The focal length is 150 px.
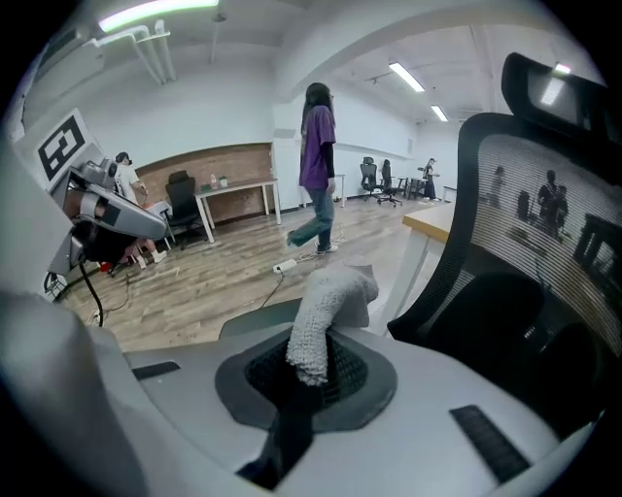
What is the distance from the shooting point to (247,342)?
0.230 feet

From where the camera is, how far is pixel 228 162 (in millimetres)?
2141

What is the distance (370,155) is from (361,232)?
3.029 meters

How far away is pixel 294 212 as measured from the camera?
2976 mm

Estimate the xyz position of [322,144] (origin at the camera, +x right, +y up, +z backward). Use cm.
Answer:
(5.9, 74.8, -89.7)

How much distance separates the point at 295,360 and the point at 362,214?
9.820 ft

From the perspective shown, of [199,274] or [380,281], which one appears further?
[199,274]

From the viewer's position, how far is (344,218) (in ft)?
8.398

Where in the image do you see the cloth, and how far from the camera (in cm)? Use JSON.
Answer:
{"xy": [326, 308], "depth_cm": 9.4}

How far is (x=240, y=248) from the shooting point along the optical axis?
174.3 centimetres

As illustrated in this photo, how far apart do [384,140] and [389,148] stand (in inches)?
13.45

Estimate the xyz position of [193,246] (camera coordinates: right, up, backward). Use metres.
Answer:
(-1.824, 0.068, -1.872)

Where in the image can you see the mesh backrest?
[544,223]

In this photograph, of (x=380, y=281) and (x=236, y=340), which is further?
(x=380, y=281)

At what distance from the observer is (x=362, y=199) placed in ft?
12.874

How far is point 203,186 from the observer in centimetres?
176.2

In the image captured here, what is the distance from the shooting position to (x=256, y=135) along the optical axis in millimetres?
2073

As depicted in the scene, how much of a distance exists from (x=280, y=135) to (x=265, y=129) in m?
0.283

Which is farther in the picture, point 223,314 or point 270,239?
point 270,239
